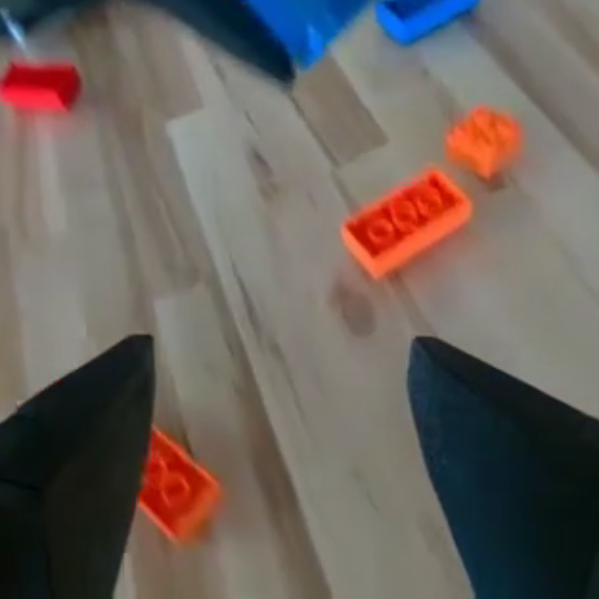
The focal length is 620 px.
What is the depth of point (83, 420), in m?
0.072
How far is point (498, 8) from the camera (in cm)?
43.7
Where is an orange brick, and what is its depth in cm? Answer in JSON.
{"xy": [175, 483], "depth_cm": 29.8}
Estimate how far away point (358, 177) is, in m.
0.390
